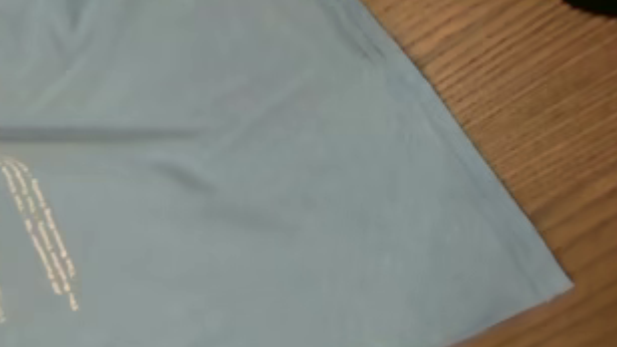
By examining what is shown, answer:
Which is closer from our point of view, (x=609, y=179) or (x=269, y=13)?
(x=609, y=179)

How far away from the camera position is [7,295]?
16.55 inches

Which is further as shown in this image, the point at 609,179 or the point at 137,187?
the point at 137,187

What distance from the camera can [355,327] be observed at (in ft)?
1.171

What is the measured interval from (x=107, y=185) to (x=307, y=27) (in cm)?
15.8

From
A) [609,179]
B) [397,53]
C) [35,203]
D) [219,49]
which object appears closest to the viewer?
[609,179]

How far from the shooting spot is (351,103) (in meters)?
0.359

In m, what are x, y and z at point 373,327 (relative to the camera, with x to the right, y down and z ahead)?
(0.032, 0.081, 0.355)

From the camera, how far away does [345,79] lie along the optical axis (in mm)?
360

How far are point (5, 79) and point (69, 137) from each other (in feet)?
0.228

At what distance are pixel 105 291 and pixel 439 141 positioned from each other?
221 millimetres

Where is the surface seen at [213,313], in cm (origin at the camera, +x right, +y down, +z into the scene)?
(-5.7, 8.3, 38.0)

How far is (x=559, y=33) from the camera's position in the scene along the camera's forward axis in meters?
0.334

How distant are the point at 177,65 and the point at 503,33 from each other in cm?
18.0

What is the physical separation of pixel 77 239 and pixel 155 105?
10.3 cm

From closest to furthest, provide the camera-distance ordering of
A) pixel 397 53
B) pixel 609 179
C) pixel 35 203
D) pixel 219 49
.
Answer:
pixel 609 179 → pixel 397 53 → pixel 219 49 → pixel 35 203

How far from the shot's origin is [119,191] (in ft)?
1.304

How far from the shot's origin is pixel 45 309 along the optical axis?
0.411 metres

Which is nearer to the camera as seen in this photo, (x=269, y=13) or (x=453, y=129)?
(x=453, y=129)

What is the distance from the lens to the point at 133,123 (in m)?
0.396

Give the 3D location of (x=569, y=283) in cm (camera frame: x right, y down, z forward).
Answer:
(11.9, 5.1, 32.9)

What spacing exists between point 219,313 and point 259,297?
0.027 metres

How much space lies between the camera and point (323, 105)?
1.192 feet
